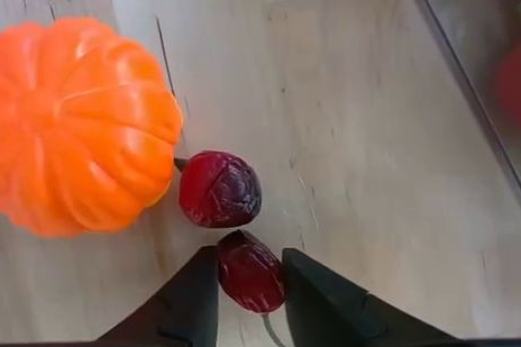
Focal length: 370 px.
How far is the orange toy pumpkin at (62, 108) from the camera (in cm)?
7.9
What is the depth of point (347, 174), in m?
0.115
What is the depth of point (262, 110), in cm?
11.2
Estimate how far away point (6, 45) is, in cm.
7.5
